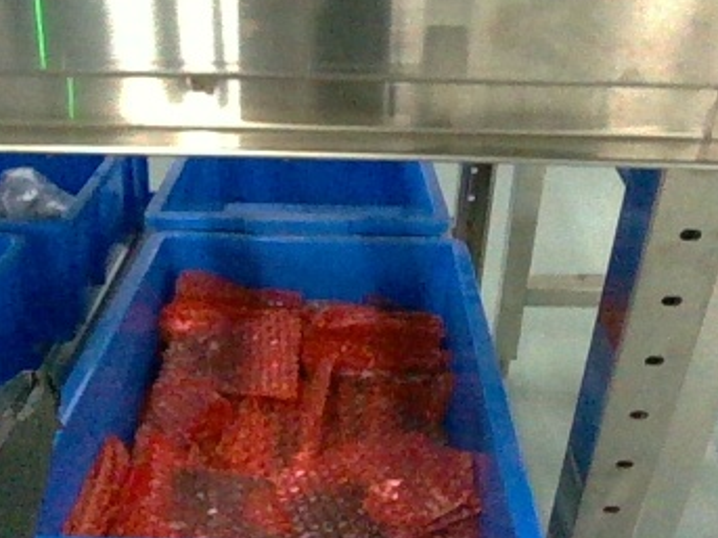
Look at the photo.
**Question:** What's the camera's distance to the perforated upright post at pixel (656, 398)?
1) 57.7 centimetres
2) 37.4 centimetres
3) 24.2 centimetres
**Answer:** 1

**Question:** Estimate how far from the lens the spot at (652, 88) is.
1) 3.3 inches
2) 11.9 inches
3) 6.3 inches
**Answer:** 2

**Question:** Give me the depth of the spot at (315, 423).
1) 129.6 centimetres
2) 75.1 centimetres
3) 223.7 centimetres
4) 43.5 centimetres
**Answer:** 2

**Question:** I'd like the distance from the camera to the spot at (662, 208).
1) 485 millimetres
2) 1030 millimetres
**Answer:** 1

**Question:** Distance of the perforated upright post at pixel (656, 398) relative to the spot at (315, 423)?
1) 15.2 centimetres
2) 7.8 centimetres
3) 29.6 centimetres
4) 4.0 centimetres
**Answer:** 3

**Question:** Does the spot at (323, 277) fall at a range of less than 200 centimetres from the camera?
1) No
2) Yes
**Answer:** 2

